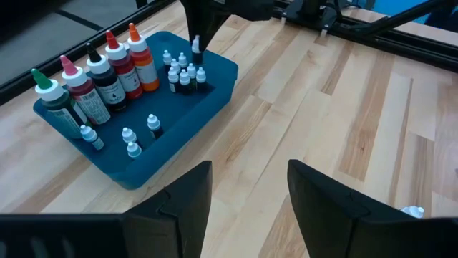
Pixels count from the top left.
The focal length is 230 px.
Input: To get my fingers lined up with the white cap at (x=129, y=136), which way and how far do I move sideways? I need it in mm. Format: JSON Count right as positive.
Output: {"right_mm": -151}
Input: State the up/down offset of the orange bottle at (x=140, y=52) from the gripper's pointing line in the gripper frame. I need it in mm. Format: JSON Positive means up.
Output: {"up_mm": 47}
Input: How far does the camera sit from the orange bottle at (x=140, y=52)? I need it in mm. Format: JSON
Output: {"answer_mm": 371}
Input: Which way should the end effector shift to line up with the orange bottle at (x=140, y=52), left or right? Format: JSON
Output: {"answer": "left"}
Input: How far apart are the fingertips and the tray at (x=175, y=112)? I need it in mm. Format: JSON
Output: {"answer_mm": 319}
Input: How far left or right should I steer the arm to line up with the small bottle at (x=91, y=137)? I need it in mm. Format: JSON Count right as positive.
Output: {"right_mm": -209}
